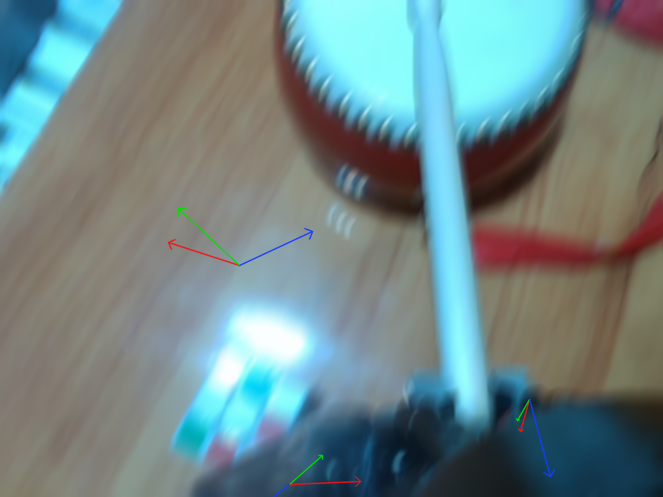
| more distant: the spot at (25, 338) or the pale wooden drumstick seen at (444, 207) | The spot at (25, 338). |
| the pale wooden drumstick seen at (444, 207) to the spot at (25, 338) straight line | 32 centimetres. |
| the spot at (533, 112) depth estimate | 32 centimetres. |
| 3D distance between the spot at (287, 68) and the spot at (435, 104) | 14 centimetres. |
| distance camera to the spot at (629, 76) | 44 centimetres. |
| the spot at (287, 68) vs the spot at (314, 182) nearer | The spot at (287, 68). |
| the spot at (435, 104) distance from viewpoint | 22 centimetres. |
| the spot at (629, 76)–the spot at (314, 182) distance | 24 centimetres. |
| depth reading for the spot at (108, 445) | 39 centimetres. |
